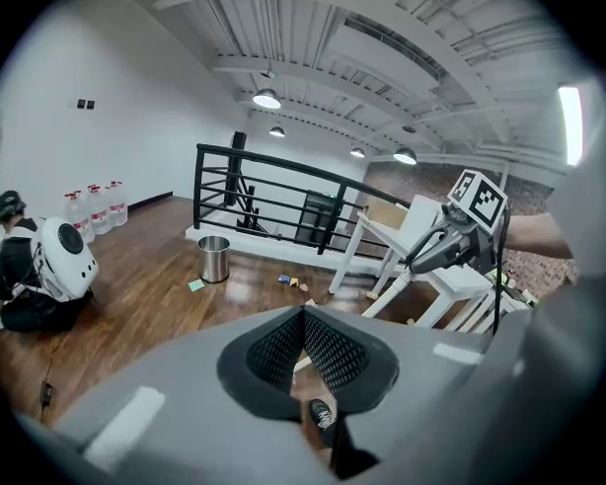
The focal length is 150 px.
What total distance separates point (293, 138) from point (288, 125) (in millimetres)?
571

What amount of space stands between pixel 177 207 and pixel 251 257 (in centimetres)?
173.9

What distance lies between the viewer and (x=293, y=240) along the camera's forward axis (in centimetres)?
159.4

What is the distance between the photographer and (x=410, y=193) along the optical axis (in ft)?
12.389

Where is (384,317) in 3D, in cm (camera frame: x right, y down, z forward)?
(73.3, 68.1, 118.2)

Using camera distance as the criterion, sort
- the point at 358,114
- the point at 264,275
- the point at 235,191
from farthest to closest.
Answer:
the point at 358,114
the point at 235,191
the point at 264,275

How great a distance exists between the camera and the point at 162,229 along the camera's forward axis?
53.23 inches

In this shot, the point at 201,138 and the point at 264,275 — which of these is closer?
the point at 264,275

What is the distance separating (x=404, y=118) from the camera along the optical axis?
7.315 ft

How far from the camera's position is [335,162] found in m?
5.916

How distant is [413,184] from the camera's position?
3677mm

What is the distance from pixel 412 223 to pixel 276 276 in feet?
3.672

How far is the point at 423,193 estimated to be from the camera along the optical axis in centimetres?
328.4

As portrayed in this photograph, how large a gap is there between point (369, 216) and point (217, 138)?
14.668 feet

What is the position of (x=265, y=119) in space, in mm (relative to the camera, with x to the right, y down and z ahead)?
(-1455, -4930, 4763)

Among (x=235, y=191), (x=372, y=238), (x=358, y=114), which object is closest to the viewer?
(x=235, y=191)

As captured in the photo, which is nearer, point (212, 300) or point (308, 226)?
point (212, 300)

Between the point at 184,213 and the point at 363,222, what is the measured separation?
238.8 cm

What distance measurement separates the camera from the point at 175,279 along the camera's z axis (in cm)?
91.0

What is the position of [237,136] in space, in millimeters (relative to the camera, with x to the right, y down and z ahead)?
(-1003, -1620, 1860)

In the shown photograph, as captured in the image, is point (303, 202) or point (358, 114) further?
point (303, 202)

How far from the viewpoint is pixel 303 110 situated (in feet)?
11.482

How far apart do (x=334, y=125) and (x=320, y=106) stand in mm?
1547
